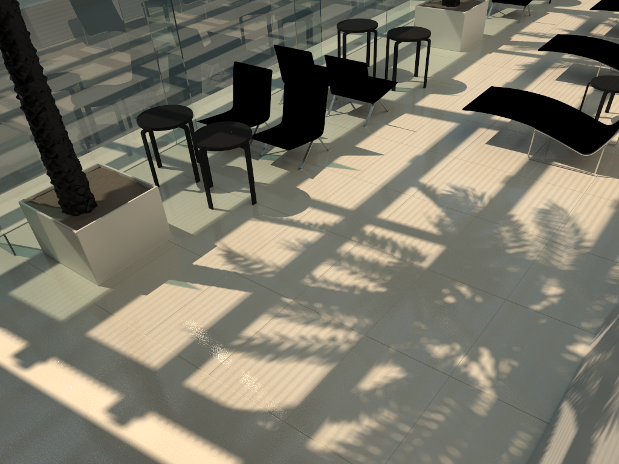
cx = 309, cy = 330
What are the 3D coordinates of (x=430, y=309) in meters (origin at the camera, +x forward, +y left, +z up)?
(4.86, -1.11, 0.19)

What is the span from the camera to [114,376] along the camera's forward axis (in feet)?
14.6

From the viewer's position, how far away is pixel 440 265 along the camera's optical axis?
5.32m

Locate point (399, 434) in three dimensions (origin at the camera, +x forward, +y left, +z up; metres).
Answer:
(3.92, -0.67, -0.77)

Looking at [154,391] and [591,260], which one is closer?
[154,391]

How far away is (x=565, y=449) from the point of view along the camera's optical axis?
116 inches

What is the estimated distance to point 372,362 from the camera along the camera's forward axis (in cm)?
444

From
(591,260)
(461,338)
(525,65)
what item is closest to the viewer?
(461,338)

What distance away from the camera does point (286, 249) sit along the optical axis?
18.5 ft

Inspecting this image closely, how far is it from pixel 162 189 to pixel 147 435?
3759 mm

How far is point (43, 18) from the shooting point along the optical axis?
5.52 meters

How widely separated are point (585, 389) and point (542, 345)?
1.05m

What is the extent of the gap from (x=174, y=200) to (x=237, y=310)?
225cm

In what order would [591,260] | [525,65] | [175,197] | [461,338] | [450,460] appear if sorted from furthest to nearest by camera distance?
[525,65], [175,197], [591,260], [461,338], [450,460]

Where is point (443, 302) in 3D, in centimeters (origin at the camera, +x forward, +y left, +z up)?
(492, -126, 25)

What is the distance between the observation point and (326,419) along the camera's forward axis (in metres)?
4.04

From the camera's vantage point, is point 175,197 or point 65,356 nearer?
point 65,356

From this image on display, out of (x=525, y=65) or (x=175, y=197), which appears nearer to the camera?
(x=175, y=197)

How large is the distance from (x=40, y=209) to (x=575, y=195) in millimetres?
5848

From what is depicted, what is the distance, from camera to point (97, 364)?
457cm

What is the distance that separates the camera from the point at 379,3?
1007 centimetres

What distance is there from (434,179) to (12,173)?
4.91m

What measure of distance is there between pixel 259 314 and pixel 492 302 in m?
2.18
